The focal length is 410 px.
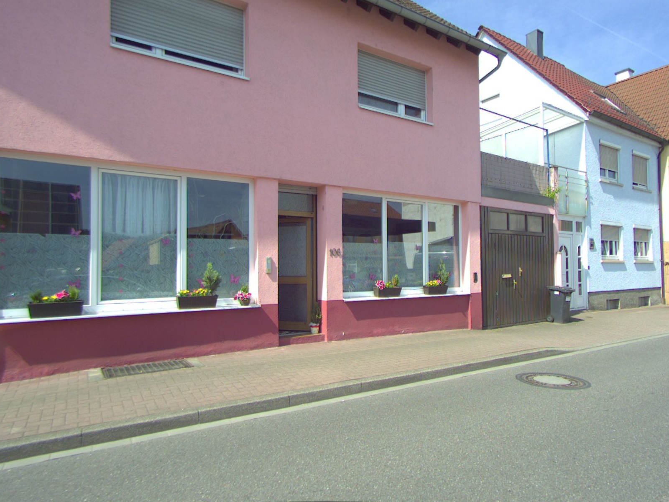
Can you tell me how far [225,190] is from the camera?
9.31 m

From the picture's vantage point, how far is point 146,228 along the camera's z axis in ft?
19.8

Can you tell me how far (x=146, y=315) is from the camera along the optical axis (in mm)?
5691

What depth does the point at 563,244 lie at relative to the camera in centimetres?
1278

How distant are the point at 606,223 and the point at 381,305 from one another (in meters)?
10.7

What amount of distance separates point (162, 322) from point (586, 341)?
7.93m

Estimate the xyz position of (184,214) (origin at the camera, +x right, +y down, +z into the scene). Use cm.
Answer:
(-226, -53, 617)

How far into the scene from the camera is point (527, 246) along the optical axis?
35.4 feet

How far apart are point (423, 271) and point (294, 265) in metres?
2.92

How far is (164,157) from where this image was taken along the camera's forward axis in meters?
5.85

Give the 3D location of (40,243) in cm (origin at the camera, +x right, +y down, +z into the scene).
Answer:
(-378, -10, 522)

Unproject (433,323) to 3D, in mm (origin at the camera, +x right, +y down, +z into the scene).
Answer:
(2094, 1481, 8782)

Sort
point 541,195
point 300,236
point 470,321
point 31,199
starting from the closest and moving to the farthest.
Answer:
point 31,199 → point 300,236 → point 470,321 → point 541,195

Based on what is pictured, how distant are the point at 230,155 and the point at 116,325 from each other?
9.41 ft

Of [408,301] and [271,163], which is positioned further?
[408,301]

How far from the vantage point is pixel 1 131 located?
484 centimetres

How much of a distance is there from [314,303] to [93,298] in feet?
11.8

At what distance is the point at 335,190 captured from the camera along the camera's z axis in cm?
752

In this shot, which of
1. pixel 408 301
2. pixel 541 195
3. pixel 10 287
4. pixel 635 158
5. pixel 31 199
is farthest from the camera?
pixel 635 158

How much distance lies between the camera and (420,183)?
861 centimetres

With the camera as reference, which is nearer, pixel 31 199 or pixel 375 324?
pixel 31 199

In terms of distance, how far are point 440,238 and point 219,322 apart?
5740 millimetres

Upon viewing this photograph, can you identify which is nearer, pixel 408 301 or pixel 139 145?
pixel 139 145
